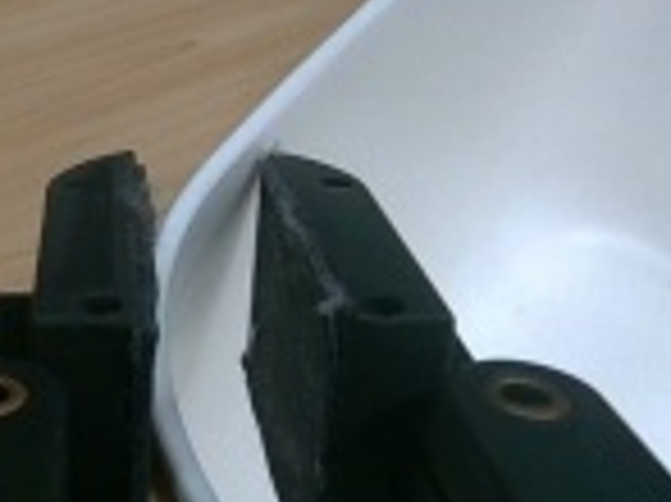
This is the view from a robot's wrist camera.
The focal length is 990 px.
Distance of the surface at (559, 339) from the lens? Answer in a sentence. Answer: Along the camera's viewing axis, the surface at (559, 339) is 28.1 cm out.
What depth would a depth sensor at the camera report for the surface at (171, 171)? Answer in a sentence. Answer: The camera sees the surface at (171, 171) at a depth of 31.2 cm.
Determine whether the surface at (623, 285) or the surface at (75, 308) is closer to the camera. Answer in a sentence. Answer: Comparing the surface at (623, 285) and the surface at (75, 308), the smaller distance from the camera belongs to the surface at (75, 308).
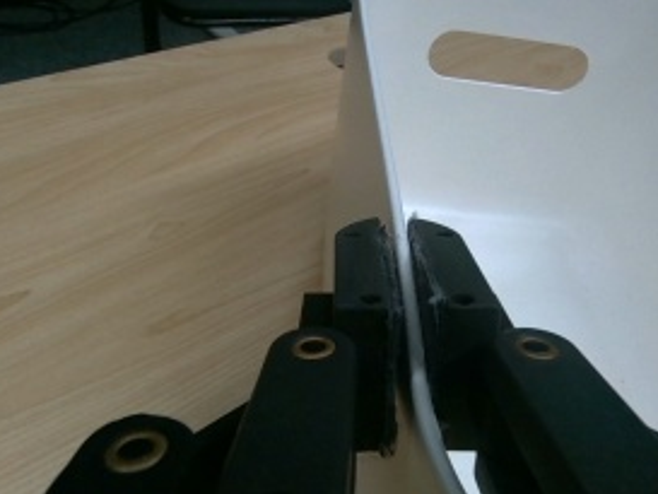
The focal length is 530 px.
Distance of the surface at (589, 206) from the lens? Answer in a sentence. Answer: Along the camera's viewing axis, the surface at (589, 206) is 29.5 cm out.
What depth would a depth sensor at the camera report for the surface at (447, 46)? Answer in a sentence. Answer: The camera sees the surface at (447, 46) at a depth of 51.7 cm.
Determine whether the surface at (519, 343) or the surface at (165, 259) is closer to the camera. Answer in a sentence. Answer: Comparing the surface at (519, 343) and the surface at (165, 259), the smaller distance from the camera belongs to the surface at (519, 343).
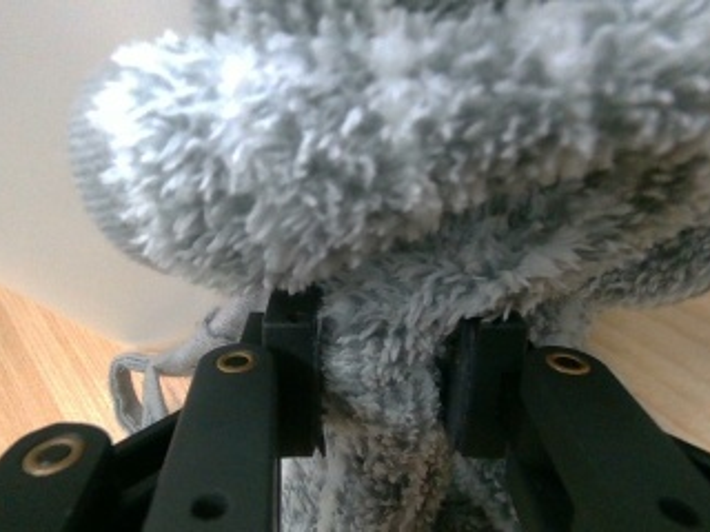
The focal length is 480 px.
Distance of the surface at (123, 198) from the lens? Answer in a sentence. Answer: Along the camera's viewing axis, the surface at (123, 198) is 5.9 cm out.
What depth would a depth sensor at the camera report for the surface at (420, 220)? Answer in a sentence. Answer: The camera sees the surface at (420, 220) at a depth of 6.1 cm.
